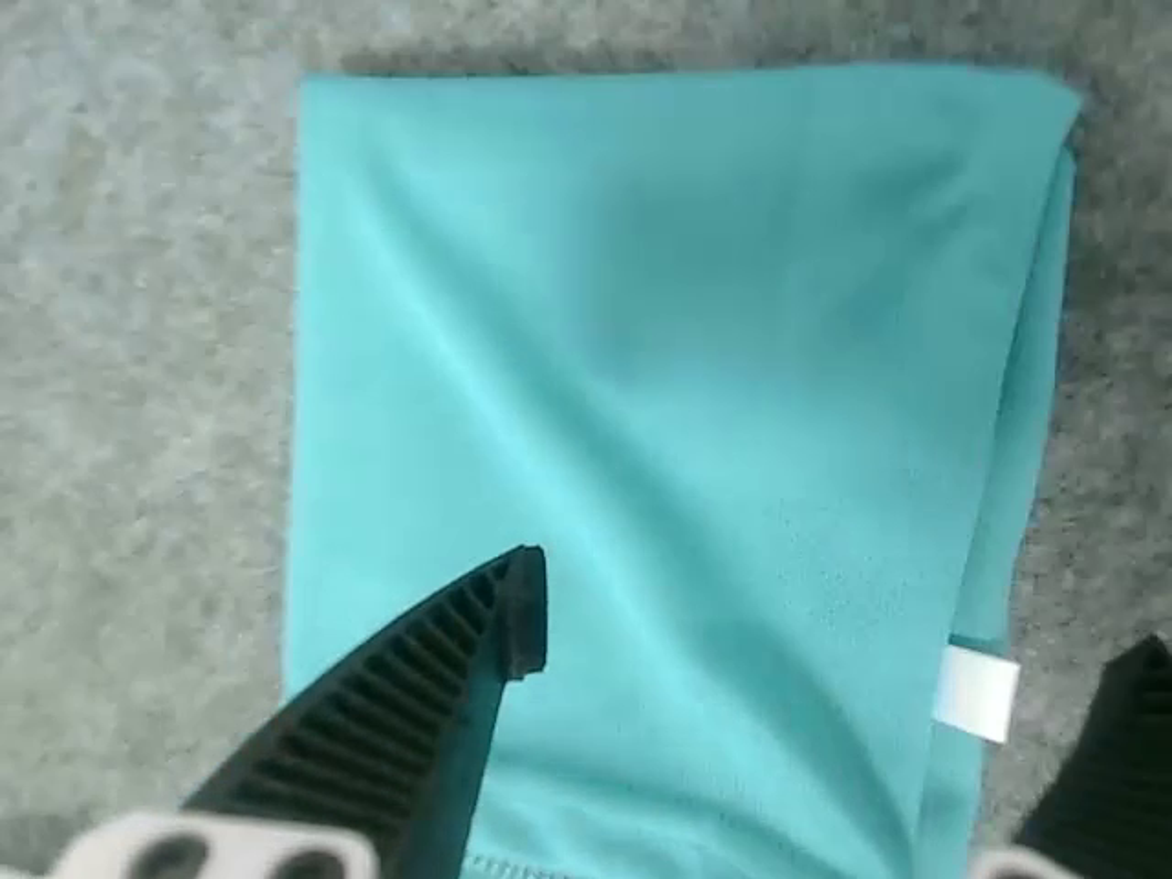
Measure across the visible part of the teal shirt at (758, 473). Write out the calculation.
True span ≈ 16.4 cm
Opposite edges: (294, 459), (1035, 482)
Apparent span = √((1035 − 294)² + (482 − 459)²) = 741 px
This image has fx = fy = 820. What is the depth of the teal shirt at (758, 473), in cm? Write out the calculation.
Depth = focal length × true span ÷ apparent span = 820 × 16.4 ÷ 741 = 18.1 cm
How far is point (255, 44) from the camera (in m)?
0.190
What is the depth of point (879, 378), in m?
0.164
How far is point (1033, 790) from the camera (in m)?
0.167
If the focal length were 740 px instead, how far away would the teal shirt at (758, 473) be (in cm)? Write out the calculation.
Depth = focal length × true span ÷ apparent span = 740 × 16.4 ÷ 741 = 16.4 cm
